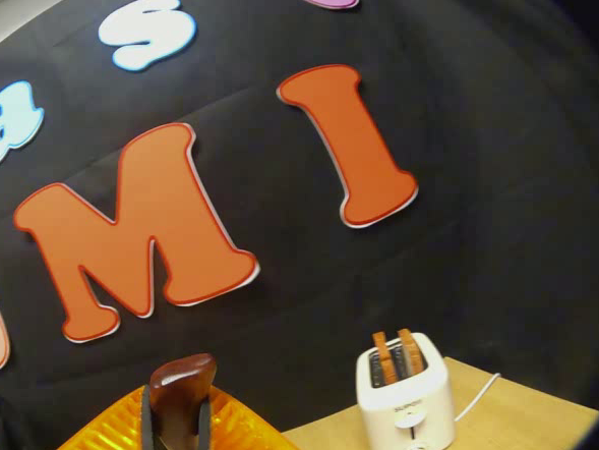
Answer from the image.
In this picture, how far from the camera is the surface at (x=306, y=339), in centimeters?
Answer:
About 40.2 cm.
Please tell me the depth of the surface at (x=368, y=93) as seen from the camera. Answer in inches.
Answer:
Close to 17.0 in.
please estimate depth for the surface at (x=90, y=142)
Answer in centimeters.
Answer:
It's 35.4 cm away.
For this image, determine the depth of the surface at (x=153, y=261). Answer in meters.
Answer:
That's 0.357 m.
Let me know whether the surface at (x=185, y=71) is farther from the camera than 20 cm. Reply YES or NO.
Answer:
YES.
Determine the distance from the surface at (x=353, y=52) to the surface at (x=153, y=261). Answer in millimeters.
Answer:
The distance is about 449 mm.
